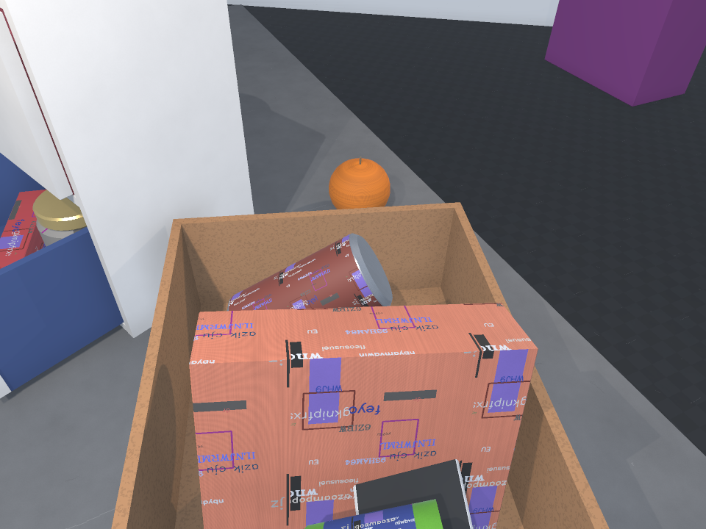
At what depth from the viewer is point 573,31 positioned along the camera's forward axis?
8.534ft

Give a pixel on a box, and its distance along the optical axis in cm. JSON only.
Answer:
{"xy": [352, 406], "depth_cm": 35.7}

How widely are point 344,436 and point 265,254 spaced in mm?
274

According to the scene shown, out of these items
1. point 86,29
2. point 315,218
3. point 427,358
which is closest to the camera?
point 427,358

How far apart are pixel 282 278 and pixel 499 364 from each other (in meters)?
0.175

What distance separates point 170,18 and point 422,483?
0.420 metres

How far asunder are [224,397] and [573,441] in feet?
1.128

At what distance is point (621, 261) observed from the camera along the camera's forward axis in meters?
1.655

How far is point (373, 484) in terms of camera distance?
38.7 cm

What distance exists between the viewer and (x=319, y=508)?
0.393 meters

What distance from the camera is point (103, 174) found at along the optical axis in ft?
1.575

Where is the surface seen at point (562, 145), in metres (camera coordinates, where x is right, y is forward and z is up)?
(0.829, 2.171, 0.472)

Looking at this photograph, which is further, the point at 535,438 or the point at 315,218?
the point at 315,218

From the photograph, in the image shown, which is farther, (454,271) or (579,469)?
(454,271)

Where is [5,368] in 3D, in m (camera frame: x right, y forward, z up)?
(-0.325, 0.514, -0.097)

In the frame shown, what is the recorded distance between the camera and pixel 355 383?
349 mm

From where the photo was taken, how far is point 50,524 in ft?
1.473

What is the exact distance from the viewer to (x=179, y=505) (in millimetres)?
459
